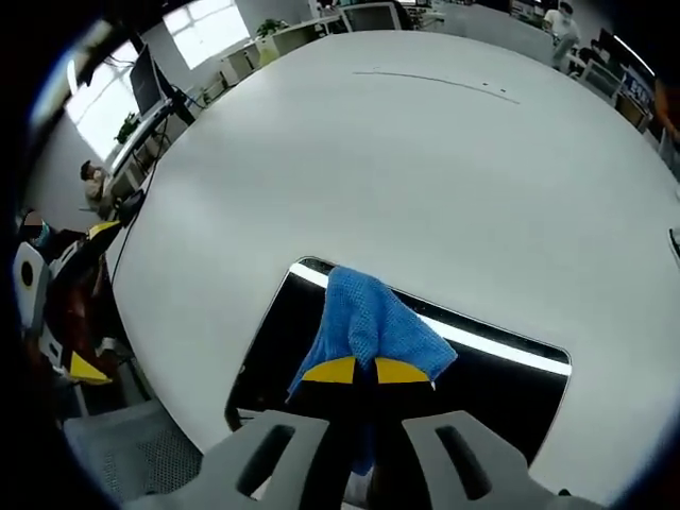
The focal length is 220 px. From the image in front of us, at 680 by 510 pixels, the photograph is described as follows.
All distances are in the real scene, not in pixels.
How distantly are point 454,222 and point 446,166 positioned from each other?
65 millimetres

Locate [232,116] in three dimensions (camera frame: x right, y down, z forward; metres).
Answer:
(-0.244, -0.294, 0.344)

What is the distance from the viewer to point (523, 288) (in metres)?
0.13

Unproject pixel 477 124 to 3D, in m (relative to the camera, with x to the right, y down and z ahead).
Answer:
(0.155, -0.164, 0.205)

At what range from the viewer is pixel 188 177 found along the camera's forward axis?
28.0cm

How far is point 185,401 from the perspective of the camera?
141mm

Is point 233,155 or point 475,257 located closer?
point 475,257

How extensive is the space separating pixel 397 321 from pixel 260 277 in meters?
0.12

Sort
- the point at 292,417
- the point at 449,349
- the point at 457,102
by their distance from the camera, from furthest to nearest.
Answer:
the point at 457,102 → the point at 449,349 → the point at 292,417

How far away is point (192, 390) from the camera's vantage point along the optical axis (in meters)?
0.14

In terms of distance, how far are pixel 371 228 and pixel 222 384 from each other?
18.1 centimetres

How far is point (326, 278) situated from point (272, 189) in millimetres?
121

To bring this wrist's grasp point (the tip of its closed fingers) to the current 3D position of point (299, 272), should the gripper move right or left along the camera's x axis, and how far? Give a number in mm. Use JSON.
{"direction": "left", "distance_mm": 50}

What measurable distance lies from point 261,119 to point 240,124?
51 millimetres

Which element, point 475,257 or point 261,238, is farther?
point 261,238

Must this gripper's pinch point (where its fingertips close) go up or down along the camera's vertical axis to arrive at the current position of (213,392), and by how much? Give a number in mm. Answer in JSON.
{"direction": "down", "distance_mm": 61}

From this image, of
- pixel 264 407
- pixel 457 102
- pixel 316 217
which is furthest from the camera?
pixel 457 102

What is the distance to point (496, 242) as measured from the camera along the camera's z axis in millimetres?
148

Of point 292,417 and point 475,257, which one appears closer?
point 292,417

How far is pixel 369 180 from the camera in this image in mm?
194

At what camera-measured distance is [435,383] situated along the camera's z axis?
0.12 meters

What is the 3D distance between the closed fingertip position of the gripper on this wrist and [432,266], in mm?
73

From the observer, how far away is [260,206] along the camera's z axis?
20.8 cm

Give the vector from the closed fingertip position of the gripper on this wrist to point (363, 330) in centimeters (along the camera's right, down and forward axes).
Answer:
(-0.4, -1.7, -1.5)

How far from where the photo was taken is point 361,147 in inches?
8.46

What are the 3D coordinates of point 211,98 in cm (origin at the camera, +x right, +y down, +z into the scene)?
(-273.2, -316.4, 290.3)

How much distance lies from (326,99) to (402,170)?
0.675 ft
